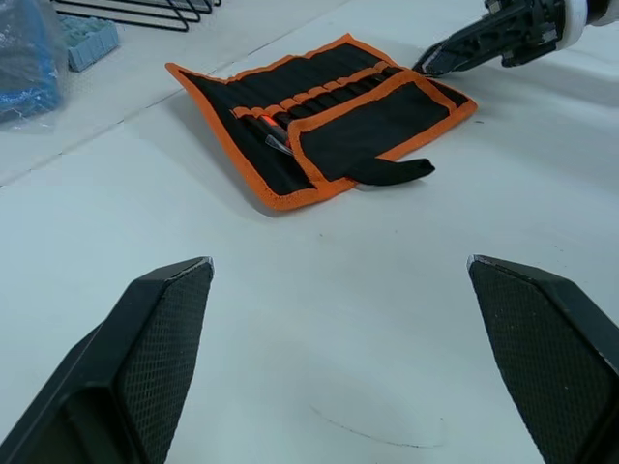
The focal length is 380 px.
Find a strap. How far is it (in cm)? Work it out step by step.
Pixel: (391, 170)
Edges: (347, 172), (431, 172)
Apparent size = 431 - 347 = 84 px
Real size ~ 5.4 cm
Distance from the camera = focal length * real size / apparent size = 380 * 5.4 / 84 = 24.4 cm
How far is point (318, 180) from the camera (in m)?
0.25
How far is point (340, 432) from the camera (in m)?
0.15
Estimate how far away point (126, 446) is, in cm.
6.1
